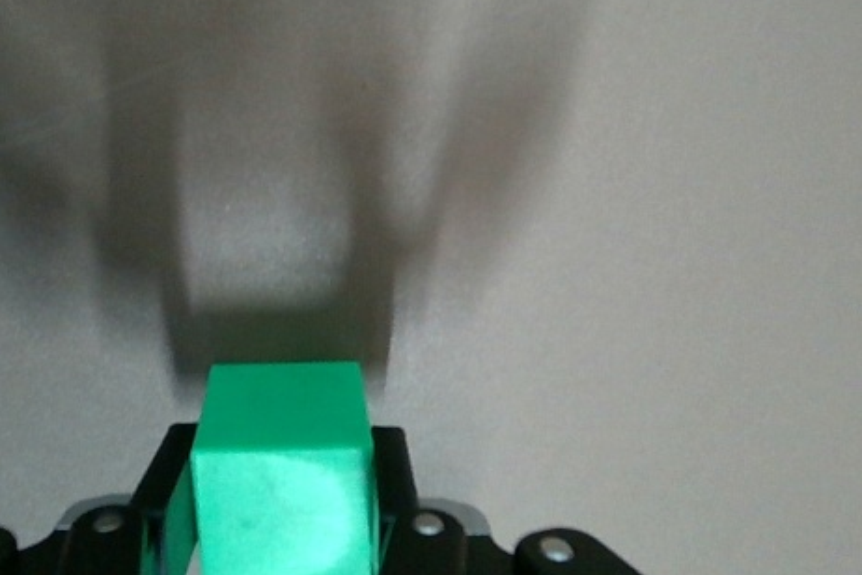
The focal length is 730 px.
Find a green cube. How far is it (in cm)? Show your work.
Position in the image: (282, 441)
Edge pixels: (195, 480), (372, 473)
Span in pixels = sqrt((372 - 195)^2 + (480 - 473)^2) = 177 px
True span: about 3.4 cm
Distance = focal length * true span / span in pixels = 730 * 3.4 / 177 = 14.0 cm
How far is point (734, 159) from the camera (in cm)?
15.1
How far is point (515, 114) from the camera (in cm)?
14.7
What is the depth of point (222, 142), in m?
0.149
